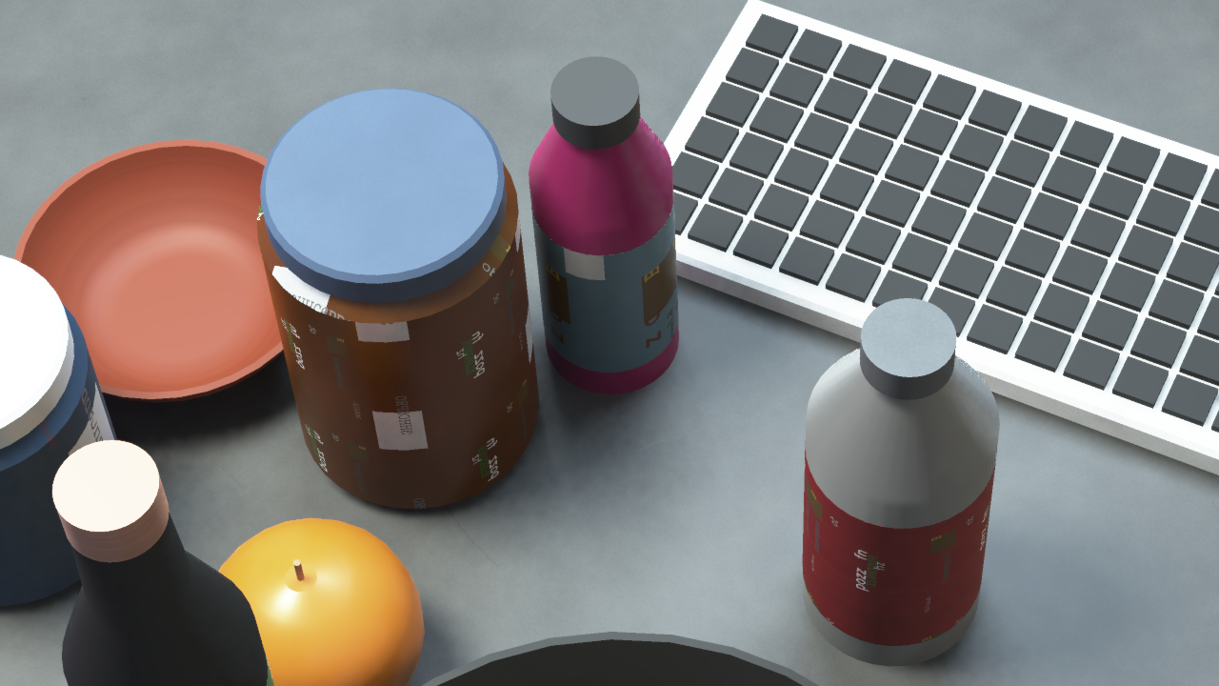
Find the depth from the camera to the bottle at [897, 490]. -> approx. 38.6 inches
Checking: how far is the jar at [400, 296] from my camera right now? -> approx. 39.6 inches
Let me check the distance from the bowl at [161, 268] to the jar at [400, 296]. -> approx. 7.9 inches
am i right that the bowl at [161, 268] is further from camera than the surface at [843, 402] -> yes
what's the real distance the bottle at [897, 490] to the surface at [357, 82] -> approx. 13.9 inches
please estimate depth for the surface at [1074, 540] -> approx. 43.2 inches
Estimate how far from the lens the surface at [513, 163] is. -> approx. 47.4 inches
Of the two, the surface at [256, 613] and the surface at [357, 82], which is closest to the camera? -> the surface at [256, 613]
